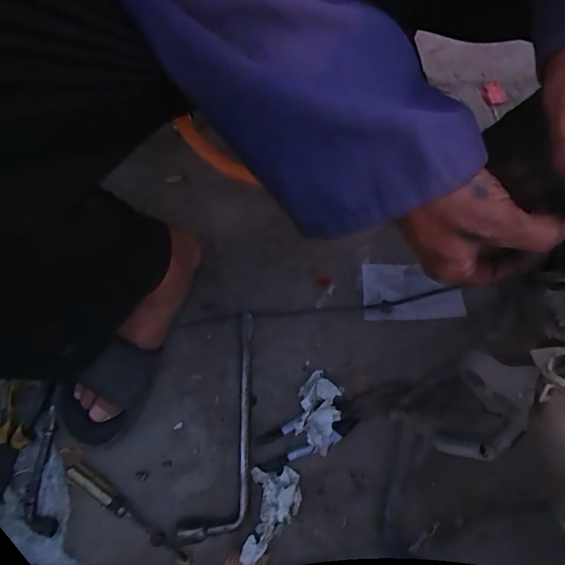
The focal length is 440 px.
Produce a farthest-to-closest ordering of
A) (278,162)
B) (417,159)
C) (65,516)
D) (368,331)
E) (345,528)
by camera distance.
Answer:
(368,331), (345,528), (65,516), (278,162), (417,159)

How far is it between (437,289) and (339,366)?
0.173 m

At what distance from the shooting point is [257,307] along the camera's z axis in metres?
0.574

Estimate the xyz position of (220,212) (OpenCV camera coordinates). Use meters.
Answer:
(-0.087, -0.099, 0.613)

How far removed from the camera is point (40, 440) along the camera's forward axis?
47.9cm

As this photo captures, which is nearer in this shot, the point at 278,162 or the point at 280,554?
the point at 278,162

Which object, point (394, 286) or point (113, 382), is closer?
point (113, 382)

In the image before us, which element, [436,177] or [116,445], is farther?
[116,445]

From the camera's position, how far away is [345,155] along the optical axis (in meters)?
0.242

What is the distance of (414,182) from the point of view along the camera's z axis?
239 millimetres

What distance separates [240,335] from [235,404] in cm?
8.4

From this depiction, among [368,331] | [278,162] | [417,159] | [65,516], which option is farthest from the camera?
[368,331]

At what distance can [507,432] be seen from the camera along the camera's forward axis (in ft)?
1.150

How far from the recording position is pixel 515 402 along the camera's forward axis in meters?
0.352

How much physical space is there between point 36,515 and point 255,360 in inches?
10.93

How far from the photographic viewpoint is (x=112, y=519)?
0.467 metres

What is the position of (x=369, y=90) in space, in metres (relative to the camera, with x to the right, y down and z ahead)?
(0.047, -0.103, 0.234)

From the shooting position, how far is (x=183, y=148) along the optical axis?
629mm

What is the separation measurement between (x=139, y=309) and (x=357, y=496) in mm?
332

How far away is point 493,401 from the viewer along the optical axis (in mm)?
374

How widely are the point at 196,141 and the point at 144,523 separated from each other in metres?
0.452

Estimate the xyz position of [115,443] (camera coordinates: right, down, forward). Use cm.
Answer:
(-18.4, 17.7, 48.1)

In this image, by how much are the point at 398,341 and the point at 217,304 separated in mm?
245
